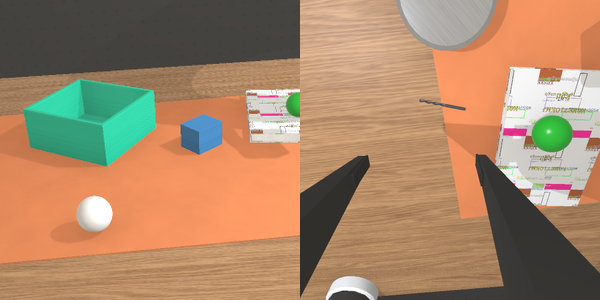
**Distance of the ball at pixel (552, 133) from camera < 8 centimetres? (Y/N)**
N.

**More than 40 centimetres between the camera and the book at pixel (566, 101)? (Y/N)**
N.

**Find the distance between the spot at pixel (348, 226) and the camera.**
32.7 centimetres.

